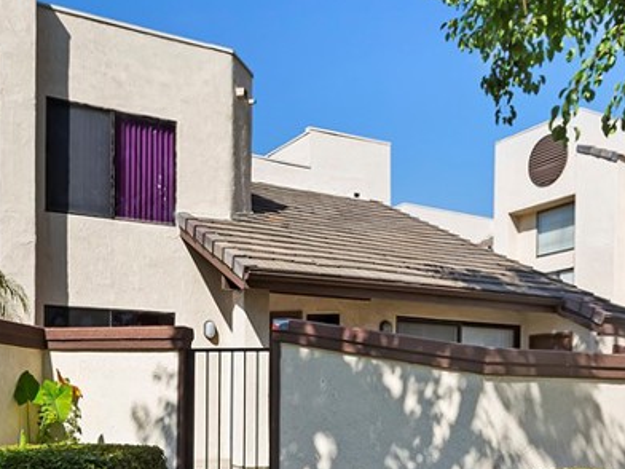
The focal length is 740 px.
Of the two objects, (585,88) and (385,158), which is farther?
(385,158)

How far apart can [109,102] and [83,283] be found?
9.65ft

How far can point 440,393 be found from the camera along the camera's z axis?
792 centimetres

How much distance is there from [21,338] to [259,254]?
379cm

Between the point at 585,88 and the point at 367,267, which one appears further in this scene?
the point at 367,267

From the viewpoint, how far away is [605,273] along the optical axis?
64.0ft

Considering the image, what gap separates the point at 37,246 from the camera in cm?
1100

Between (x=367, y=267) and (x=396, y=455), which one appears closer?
(x=396, y=455)

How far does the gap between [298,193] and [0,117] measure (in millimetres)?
7521

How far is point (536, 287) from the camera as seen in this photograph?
559 inches

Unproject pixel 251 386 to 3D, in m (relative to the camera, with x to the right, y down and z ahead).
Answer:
(-0.94, 2.33, 10.93)

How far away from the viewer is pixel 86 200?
11678mm

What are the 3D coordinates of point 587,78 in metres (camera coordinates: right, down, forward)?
(2.90, -1.58, 8.46)

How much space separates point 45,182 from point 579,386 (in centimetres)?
810

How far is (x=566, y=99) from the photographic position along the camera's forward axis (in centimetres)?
868

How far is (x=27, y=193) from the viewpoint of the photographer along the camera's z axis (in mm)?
10810

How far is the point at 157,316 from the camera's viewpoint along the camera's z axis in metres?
11.9

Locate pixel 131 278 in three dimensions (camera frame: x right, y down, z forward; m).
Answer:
(-2.91, 0.74, 11.72)

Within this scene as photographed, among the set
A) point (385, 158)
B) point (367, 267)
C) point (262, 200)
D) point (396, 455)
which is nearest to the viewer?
point (396, 455)

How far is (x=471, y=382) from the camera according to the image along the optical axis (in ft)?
25.6

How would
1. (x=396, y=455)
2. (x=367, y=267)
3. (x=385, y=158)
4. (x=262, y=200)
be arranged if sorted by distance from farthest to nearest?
(x=385, y=158), (x=262, y=200), (x=367, y=267), (x=396, y=455)

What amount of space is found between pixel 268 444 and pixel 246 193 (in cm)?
536

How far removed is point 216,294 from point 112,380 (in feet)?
10.6
